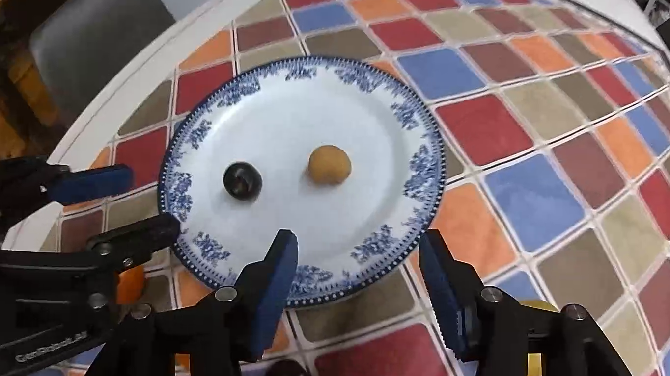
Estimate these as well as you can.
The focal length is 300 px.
width of the small brown longan-like fruit near x=330, y=164	29mm
the small brown longan-like fruit near x=330, y=164 observed depth	198mm
